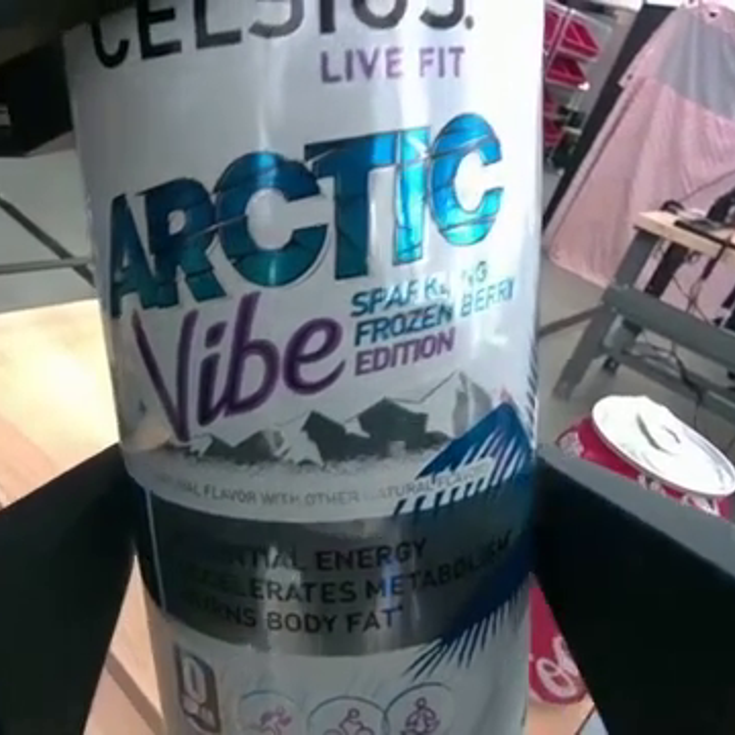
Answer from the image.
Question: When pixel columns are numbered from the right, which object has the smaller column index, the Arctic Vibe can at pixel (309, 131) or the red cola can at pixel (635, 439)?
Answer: The red cola can.

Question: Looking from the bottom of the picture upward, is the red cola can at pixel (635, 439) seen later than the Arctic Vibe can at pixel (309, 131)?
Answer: No.

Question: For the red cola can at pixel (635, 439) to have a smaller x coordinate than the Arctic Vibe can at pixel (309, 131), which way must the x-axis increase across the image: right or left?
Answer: Left.

